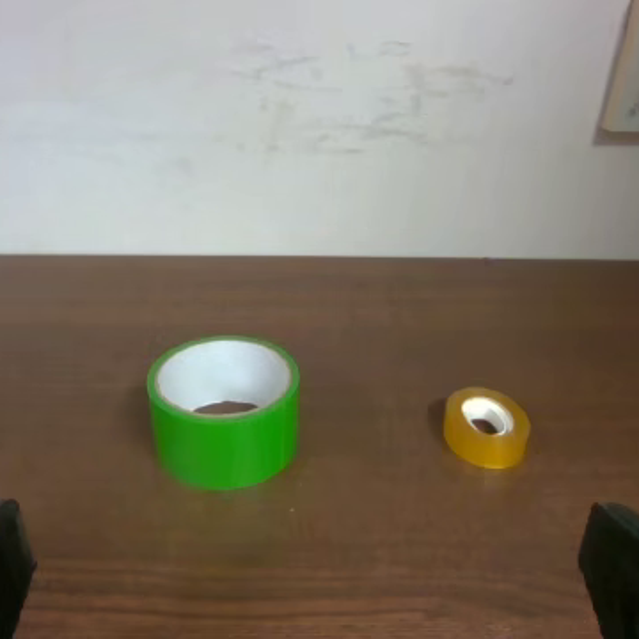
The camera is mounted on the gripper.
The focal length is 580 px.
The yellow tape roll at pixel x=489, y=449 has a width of 50 mm.
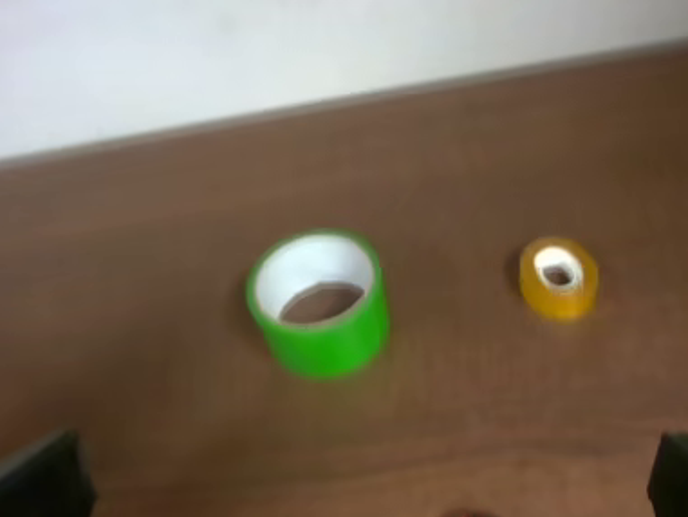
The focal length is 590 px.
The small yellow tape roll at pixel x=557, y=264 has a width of 50 mm.
